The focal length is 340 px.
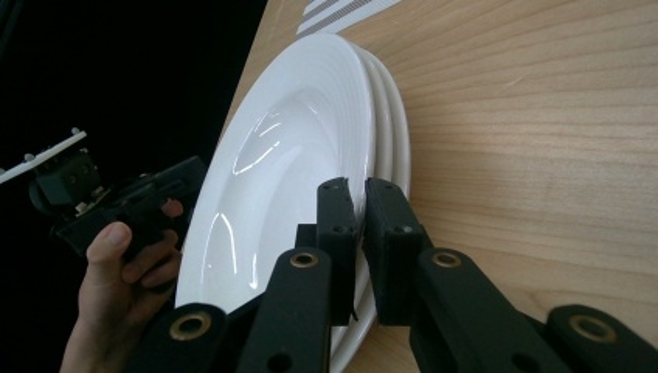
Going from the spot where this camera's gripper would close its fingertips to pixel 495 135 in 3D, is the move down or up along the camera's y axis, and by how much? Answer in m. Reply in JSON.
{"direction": "up", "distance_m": 0.027}

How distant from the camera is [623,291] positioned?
0.094 meters

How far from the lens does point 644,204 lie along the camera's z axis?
0.096m

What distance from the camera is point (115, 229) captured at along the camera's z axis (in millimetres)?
259

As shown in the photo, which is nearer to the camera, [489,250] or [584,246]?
[584,246]

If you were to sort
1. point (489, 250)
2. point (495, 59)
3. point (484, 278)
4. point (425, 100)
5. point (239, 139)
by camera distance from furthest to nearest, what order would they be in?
point (239, 139)
point (425, 100)
point (495, 59)
point (489, 250)
point (484, 278)

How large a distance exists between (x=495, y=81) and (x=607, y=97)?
0.044 metres

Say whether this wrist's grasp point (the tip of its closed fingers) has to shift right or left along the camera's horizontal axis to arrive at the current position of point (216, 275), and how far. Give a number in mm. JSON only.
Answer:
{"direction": "left", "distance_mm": 86}

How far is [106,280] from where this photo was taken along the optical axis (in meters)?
0.275

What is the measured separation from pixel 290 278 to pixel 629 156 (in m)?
0.109

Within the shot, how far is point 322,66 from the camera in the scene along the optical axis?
6.94 inches

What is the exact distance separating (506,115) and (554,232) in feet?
0.170

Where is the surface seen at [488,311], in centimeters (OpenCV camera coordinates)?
(2.7, 2.1, 5.7)

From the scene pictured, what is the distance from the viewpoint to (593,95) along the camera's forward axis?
0.114 m

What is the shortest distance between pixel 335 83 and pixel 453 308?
12.6 centimetres

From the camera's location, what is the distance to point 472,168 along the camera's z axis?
14.4 cm

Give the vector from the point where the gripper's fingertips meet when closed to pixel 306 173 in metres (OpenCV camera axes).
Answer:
(-0.023, -0.015, 0.103)

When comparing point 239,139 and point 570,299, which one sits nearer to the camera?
point 570,299

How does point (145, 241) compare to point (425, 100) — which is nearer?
point (425, 100)

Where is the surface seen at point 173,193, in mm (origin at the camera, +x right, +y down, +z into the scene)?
(-131, 6, 284)

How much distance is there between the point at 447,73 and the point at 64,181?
0.296 metres

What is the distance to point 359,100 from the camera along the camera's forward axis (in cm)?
12.4

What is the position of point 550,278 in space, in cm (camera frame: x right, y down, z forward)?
(7.2, 3.0, 10.9)

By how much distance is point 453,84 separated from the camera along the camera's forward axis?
166 mm

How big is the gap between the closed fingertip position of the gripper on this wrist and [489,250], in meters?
0.057

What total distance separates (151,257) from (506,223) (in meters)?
0.288

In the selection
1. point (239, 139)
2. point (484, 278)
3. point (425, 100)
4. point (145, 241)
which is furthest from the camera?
point (145, 241)
